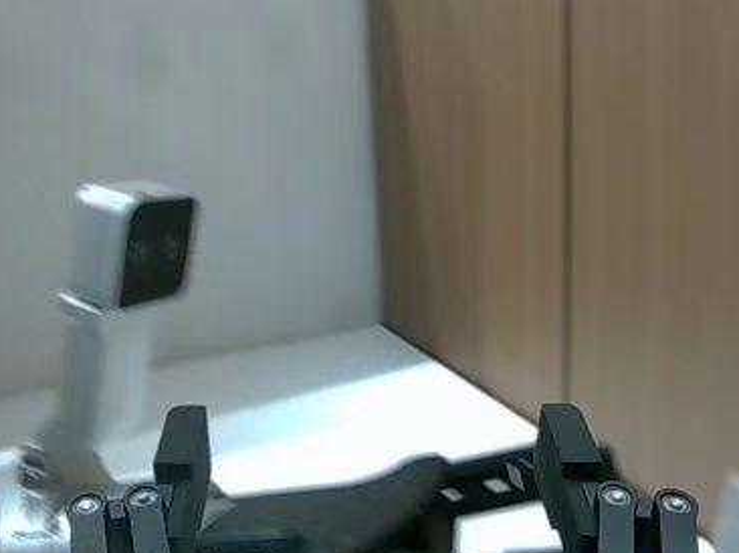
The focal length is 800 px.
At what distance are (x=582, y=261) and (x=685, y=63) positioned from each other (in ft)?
0.576

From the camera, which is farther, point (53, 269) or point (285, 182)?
point (285, 182)

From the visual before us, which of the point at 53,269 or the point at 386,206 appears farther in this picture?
the point at 386,206

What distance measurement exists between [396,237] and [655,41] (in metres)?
0.427

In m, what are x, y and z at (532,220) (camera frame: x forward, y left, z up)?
(0.662, -0.133, 0.046)

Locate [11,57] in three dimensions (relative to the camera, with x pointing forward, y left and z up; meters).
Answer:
(0.735, 0.344, 0.210)

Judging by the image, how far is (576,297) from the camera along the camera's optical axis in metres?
0.630

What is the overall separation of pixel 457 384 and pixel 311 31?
40.0 centimetres

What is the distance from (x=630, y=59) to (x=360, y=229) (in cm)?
44.1

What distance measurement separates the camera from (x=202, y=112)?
0.818 m

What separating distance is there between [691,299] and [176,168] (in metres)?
0.523

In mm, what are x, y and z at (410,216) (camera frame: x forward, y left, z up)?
(856, -43, 64)

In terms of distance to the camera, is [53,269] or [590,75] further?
[53,269]

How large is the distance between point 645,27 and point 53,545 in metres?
0.453

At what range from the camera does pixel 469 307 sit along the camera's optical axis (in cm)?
77.9

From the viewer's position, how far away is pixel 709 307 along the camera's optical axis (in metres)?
0.513

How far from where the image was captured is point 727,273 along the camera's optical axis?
1.622ft

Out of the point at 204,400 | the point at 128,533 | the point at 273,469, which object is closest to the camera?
the point at 128,533

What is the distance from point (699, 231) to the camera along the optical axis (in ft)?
1.666

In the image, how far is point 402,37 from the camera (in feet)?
2.620

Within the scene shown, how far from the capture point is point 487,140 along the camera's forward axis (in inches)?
27.48

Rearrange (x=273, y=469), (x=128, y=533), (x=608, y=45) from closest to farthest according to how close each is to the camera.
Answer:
(x=128, y=533)
(x=608, y=45)
(x=273, y=469)

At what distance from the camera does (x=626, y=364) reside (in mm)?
592
